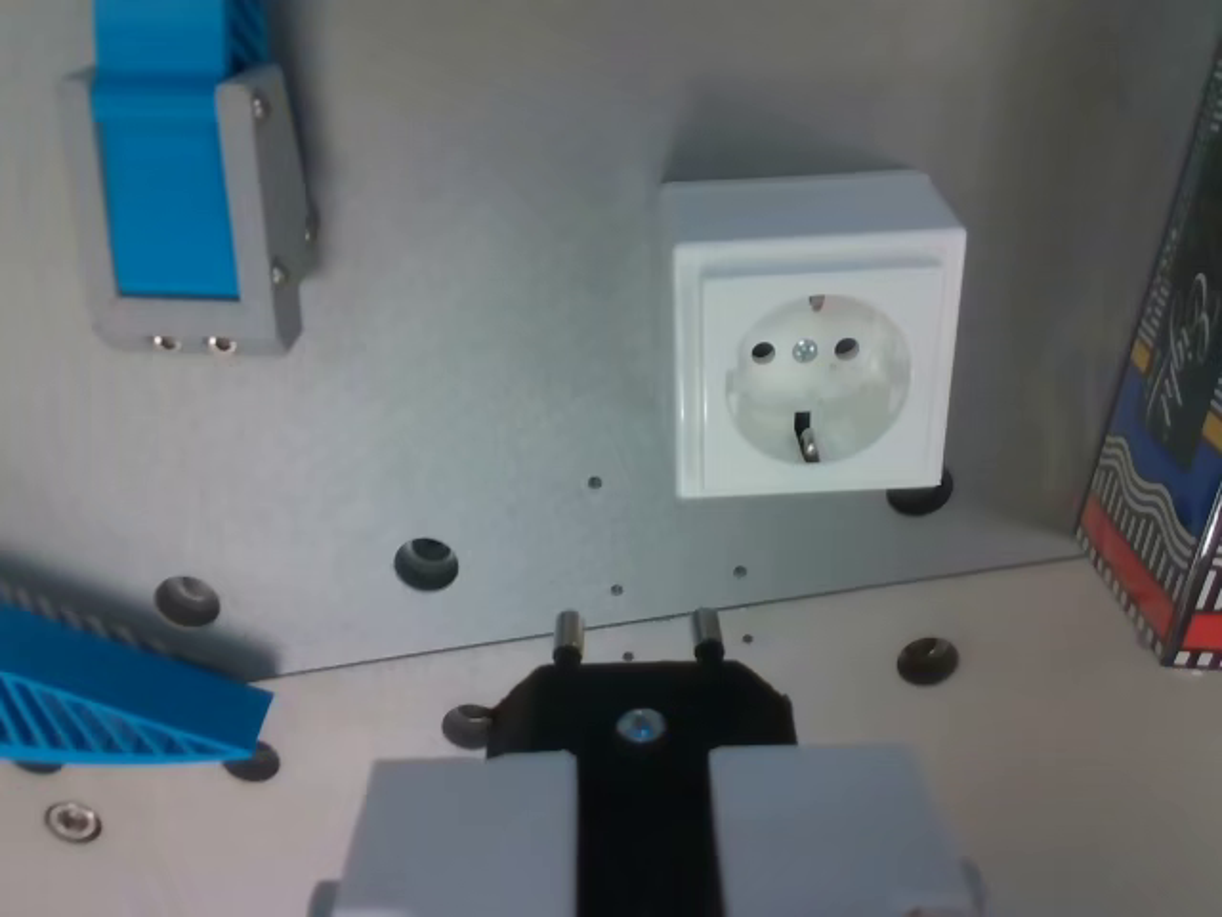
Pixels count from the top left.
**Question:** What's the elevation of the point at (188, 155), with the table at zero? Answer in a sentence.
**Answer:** Its height is 38 mm.

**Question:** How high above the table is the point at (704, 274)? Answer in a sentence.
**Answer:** Its height is 49 mm.

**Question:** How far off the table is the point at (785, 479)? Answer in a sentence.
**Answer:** Its height is 52 mm.

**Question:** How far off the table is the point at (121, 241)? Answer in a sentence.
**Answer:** It's 39 mm up.

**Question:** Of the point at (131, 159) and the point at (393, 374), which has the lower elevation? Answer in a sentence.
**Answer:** The point at (393, 374) is lower.

